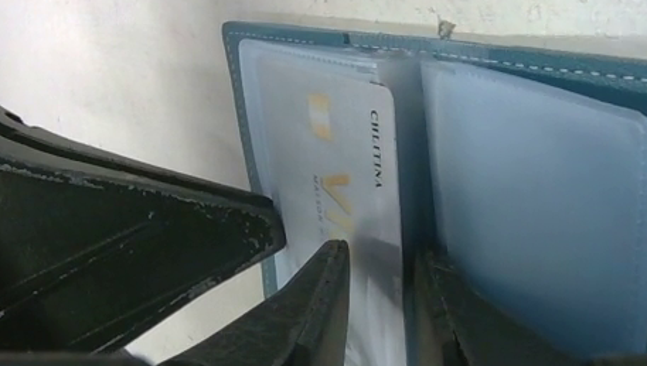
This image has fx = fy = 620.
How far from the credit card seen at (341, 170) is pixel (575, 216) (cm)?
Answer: 6.2
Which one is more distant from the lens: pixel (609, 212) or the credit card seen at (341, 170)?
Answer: credit card seen at (341, 170)
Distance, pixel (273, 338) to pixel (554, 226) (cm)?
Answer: 5.4
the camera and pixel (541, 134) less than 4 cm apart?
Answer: No.
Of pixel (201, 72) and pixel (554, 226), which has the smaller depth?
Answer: pixel (554, 226)
